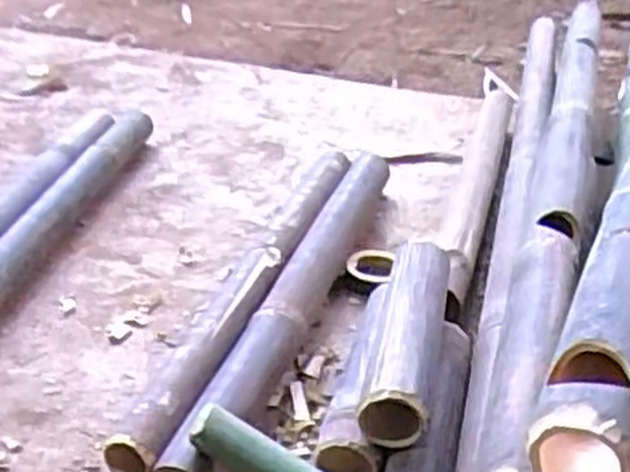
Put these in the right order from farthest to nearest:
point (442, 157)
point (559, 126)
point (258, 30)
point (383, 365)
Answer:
point (258, 30)
point (442, 157)
point (559, 126)
point (383, 365)

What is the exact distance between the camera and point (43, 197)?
3.363ft

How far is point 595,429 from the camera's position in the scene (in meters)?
0.521

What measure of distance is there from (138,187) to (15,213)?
8.06 inches

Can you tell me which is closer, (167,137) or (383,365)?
(383,365)

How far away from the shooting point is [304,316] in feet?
2.962

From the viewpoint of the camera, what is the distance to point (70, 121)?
51.45 inches

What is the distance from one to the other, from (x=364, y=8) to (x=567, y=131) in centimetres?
132.4

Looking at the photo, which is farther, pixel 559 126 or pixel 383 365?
pixel 559 126

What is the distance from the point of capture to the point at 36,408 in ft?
2.616

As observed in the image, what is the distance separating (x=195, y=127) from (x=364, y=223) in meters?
0.419

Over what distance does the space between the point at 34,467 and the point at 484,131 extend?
920 millimetres

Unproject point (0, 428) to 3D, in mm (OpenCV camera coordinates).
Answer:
(-296, 181, 772)

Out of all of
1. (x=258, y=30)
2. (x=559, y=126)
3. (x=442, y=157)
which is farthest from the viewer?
(x=258, y=30)

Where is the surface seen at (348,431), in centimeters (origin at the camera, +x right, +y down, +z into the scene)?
(2.8, 16.6, 70.6)

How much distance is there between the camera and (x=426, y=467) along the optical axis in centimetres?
69.1

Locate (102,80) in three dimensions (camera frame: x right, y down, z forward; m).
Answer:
(-0.380, -0.277, 1.473)

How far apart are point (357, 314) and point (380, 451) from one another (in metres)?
0.257

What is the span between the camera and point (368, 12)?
239.1 cm

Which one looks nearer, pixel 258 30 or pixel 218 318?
pixel 218 318

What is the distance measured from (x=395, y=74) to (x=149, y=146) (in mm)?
1046

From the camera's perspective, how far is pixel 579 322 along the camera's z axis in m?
0.638

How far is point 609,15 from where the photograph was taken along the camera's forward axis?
2496mm
